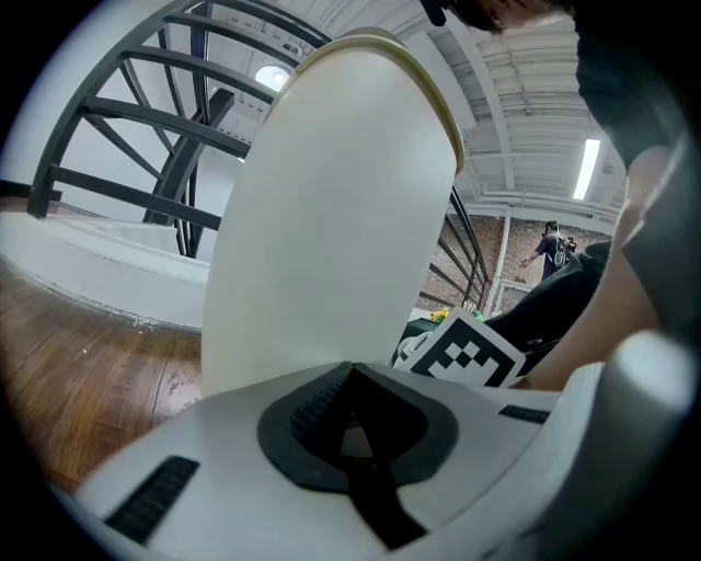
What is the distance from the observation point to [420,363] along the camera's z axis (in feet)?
0.343

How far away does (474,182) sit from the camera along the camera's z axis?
3196mm

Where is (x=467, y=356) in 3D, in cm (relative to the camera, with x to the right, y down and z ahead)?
(7.9, 5.4, 9.3)

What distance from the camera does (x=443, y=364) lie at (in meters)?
0.097

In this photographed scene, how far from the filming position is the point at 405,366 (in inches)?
4.24

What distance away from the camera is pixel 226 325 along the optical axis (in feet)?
0.313

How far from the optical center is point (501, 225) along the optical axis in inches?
132.92

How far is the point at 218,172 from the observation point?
116.38 inches

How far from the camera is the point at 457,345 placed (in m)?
0.100

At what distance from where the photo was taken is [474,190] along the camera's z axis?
3.393 meters
